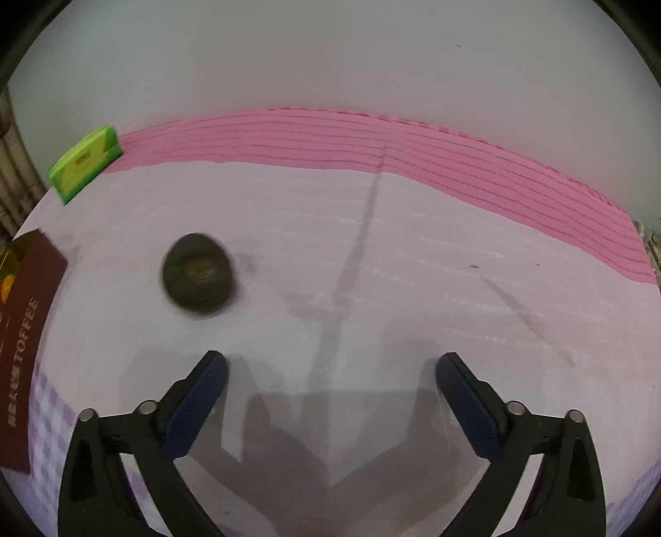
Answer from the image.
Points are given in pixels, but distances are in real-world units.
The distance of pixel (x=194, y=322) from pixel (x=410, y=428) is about 12.3 centimeters.
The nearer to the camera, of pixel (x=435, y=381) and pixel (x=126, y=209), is pixel (x=435, y=381).
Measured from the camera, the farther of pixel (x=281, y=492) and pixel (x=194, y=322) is pixel (x=194, y=322).
